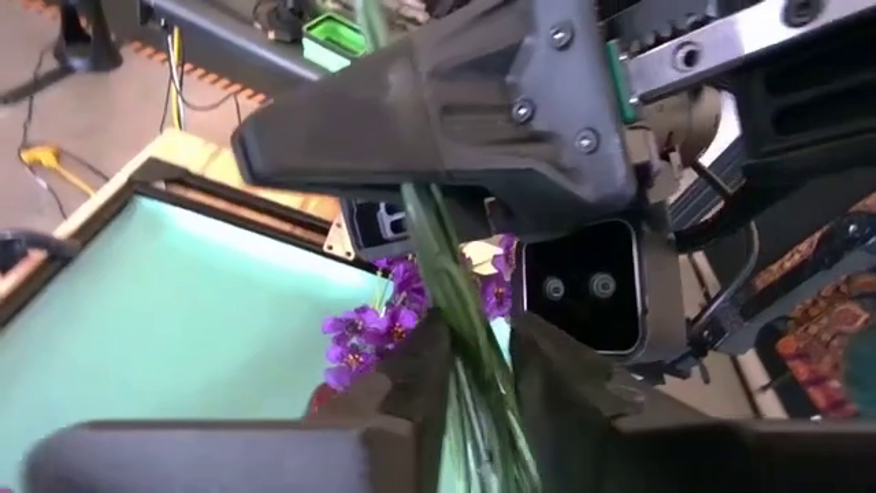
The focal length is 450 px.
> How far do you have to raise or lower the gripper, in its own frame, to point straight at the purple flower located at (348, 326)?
8.4 centimeters down
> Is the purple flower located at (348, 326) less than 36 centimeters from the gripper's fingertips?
yes
